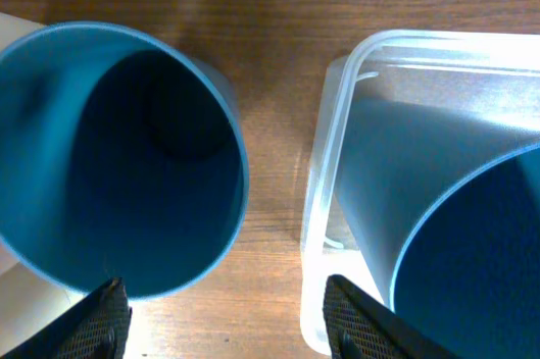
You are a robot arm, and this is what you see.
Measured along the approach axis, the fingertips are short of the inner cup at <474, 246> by 5.8 centimeters.
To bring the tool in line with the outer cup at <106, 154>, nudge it left.
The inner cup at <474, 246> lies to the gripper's right.
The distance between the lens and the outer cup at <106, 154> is 19.0 centimeters.
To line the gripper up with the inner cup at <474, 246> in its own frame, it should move 12.0 centimeters to the right and 2.9 centimeters down.
